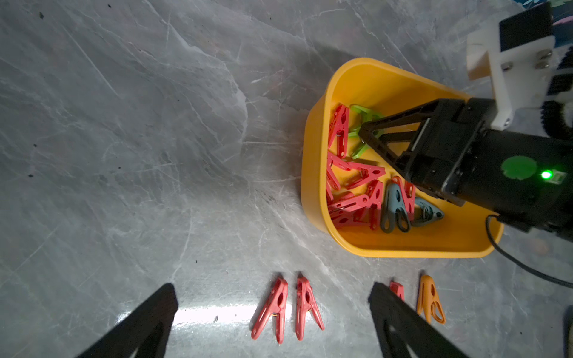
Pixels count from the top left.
> Along the line the hand is pointing, how far ahead of the fingertips does the orange plastic clothespin located at (428, 299) lie? No need to be exact. Reply in plain English.
10 cm forward.
> To center the gripper on the orange plastic clothespin located at (428, 299), go left or right? Reply in plain English.
Looks like right.
> Guess how far the red clothespin located at (275, 306) is from the lens. No need to be exact. Reply in plain English.
It's roughly 20 cm from the lens.
> to point at the red clothespin located at (275, 306) how must the gripper move in left right and up down
No need to be exact. Reply in plain English.
Adjust 0 cm left and 10 cm down.
